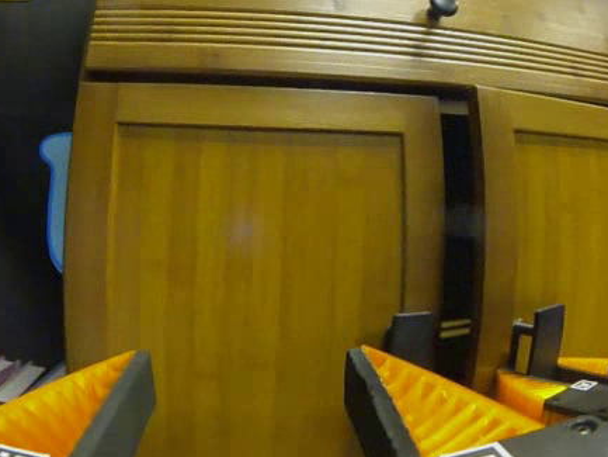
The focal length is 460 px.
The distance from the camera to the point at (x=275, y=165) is 31 centimeters.
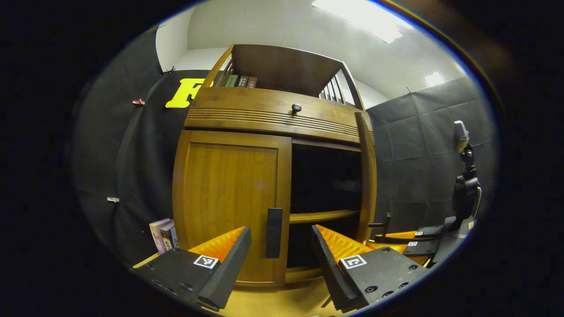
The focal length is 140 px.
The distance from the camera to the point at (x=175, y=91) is 65 centimeters.
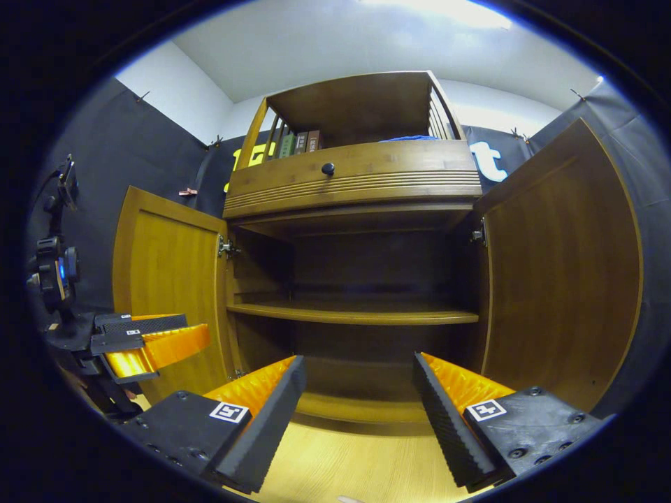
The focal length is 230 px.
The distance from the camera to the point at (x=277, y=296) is 73 centimeters.
